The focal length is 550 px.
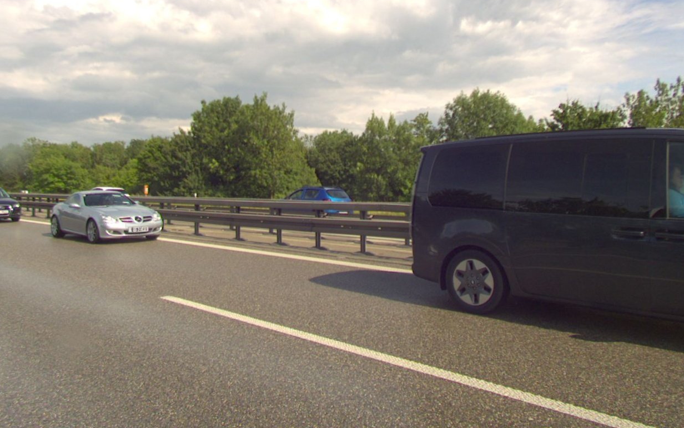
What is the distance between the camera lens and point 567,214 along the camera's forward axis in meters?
5.66

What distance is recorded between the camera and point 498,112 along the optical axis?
41951 mm

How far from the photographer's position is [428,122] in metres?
53.3

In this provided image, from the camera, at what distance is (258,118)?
5467 cm

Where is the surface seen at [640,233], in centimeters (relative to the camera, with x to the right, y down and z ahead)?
(266, 16, 512)

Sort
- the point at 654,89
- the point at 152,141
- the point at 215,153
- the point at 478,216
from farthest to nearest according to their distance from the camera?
the point at 152,141, the point at 215,153, the point at 654,89, the point at 478,216

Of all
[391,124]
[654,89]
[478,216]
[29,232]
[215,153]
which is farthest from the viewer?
[215,153]

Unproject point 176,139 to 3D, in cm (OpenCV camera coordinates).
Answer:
(-1911, -834, 6248)

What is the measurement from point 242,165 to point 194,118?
8.25 metres

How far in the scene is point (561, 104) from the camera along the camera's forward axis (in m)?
32.8

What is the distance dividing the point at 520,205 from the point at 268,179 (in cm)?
4915

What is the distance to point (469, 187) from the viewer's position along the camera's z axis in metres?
6.41

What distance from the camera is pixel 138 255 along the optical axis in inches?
451

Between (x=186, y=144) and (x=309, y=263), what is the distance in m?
54.5

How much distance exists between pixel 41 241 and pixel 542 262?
13.3 meters

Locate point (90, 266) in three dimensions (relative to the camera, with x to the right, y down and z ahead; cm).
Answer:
(-453, 92, 981)

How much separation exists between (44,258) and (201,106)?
55096mm

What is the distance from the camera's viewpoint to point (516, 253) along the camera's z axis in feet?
19.4

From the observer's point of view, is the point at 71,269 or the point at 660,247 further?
the point at 71,269

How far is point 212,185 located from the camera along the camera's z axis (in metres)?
62.7

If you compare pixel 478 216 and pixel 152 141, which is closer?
pixel 478 216

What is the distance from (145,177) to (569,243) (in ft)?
221

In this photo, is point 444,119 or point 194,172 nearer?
point 444,119
